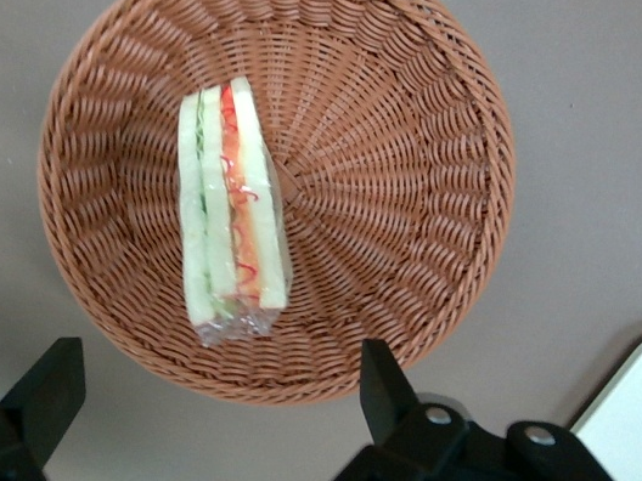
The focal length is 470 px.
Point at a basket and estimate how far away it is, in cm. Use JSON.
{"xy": [381, 103], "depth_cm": 31.5}
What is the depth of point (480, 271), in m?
0.295
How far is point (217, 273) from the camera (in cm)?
23.3
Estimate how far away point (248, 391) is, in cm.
32.1
